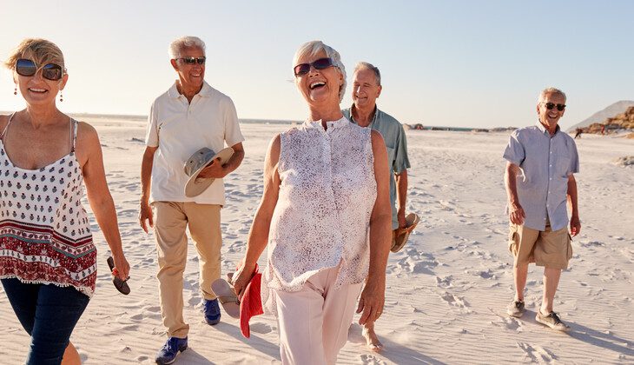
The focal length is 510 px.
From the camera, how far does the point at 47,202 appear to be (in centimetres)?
249

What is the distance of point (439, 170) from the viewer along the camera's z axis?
1739cm

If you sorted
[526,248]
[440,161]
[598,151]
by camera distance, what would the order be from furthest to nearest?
1. [598,151]
2. [440,161]
3. [526,248]

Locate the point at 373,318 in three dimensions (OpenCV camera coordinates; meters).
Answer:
(0.27, 0.65, 2.41)

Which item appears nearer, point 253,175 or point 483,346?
point 483,346

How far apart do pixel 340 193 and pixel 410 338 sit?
2554 millimetres

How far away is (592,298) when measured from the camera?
18.2 feet

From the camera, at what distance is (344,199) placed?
2363 millimetres

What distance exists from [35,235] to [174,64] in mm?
1937

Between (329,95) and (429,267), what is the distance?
4.50 m

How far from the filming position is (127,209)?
918 cm

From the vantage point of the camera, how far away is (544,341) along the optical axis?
4.41 m

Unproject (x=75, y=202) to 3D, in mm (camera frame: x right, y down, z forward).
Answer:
(-1253, 101, 2617)

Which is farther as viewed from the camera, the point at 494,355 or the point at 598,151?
the point at 598,151

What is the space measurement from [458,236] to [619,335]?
11.7 ft

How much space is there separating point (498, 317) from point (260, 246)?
3308 mm

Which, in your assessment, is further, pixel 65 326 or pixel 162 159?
pixel 162 159

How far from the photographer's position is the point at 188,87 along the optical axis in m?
4.01

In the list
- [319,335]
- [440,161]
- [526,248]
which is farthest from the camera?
[440,161]

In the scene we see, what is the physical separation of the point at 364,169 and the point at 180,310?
7.27 ft

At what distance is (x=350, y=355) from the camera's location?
4.03 meters

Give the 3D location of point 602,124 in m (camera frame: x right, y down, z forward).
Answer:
(32.48, -6.57, 57.53)

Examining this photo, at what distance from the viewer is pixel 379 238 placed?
7.94ft
